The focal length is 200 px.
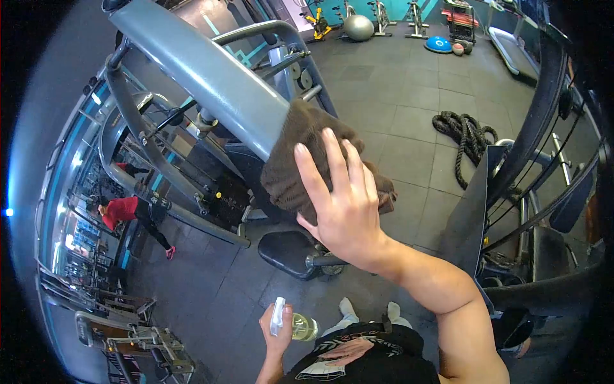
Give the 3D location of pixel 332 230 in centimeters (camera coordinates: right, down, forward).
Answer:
(2.5, 4.5, 22.1)

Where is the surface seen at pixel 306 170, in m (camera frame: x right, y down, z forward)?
(-0.004, -0.022, 0.208)

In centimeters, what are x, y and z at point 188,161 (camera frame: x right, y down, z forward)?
(-100.6, -25.1, 139.4)

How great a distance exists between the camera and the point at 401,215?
56.50 inches

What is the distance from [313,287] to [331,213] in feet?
4.421

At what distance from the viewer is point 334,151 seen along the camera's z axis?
0.721 feet

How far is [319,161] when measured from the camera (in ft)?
0.720

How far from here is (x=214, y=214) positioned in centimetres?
158.7

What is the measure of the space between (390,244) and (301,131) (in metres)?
0.184

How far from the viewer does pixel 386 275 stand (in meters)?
0.228

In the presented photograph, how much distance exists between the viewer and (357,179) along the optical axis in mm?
226

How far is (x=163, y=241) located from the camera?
2.110 m

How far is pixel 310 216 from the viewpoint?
0.236 m

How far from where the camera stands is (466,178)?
1.241 meters
